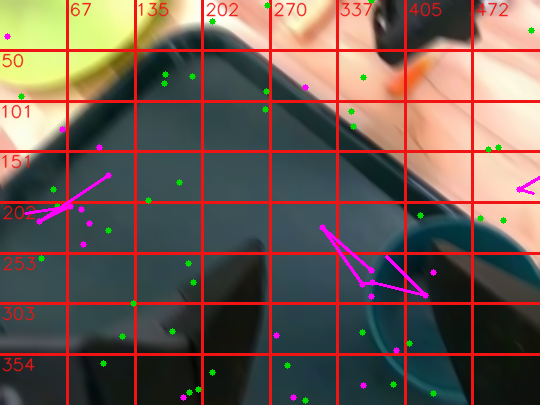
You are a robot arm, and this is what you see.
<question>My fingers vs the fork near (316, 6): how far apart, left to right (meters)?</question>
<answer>0.006 m to the left.</answer>
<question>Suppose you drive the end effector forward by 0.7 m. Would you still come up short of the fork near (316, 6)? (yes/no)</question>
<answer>No.</answer>
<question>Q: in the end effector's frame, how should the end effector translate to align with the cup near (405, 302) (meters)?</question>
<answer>0.053 m to the right, 0.110 m down.</answer>
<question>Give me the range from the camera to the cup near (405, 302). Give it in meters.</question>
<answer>0.272 m.</answer>
